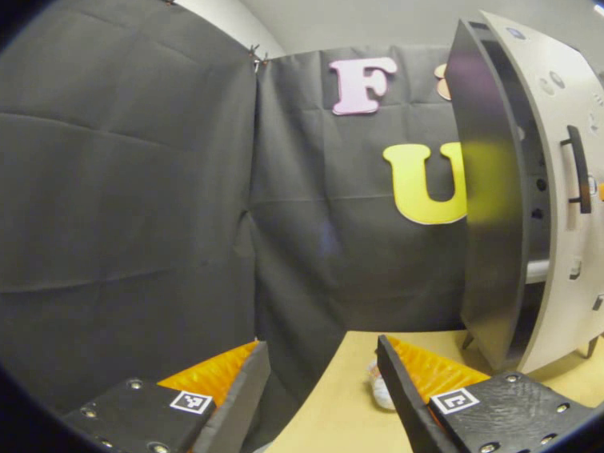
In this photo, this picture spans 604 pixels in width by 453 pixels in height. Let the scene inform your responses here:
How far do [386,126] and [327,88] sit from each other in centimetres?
33.1

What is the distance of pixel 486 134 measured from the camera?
0.423m

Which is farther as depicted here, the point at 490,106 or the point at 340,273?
the point at 340,273

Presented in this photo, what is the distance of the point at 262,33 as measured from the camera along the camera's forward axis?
5.537ft

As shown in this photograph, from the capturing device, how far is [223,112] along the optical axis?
86.9 centimetres

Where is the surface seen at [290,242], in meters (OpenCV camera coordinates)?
(-0.042, 0.069, 0.947)

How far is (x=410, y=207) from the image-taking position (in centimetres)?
80.6

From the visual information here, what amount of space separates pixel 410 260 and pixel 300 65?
1.083m

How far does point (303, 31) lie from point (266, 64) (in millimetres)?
1462

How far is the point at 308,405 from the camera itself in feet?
1.527

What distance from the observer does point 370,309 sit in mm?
871

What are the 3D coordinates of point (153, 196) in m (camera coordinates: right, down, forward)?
(-0.411, -0.087, 0.614)

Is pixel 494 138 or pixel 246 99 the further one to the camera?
pixel 246 99

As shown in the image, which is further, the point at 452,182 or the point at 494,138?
the point at 452,182

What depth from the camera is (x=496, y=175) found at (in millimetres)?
410

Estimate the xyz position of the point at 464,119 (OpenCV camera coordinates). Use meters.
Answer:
(0.441, -0.330, 0.539)

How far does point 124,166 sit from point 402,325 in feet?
3.499

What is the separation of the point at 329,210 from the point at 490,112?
2.110ft

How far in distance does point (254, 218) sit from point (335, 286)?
42.2 cm

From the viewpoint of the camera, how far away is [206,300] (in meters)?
0.739

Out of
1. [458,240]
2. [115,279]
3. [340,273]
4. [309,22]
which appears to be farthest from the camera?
[309,22]

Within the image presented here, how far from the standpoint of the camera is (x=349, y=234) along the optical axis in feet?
2.903

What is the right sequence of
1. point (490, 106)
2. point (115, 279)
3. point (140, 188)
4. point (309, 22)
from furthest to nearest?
point (309, 22), point (140, 188), point (115, 279), point (490, 106)
